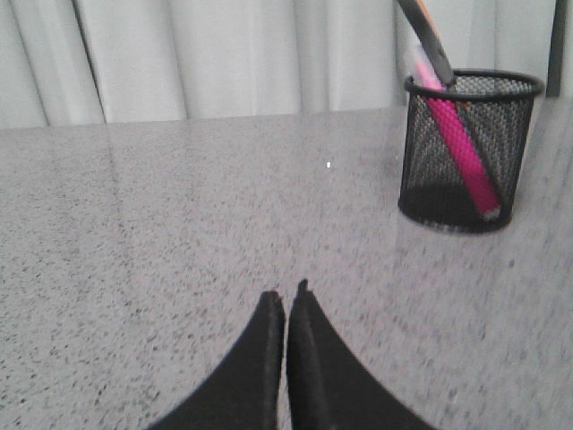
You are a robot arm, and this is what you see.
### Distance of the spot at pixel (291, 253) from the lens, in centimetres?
It's roughly 29.0 cm from the lens.

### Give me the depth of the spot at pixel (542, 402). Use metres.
0.183 m from the camera.

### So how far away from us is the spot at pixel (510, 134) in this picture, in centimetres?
It's about 27.6 cm away.

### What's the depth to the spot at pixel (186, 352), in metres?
Depth: 0.214 m.

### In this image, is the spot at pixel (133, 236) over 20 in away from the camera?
No

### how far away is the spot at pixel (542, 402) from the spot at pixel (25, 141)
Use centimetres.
It comes to 56.2 cm.

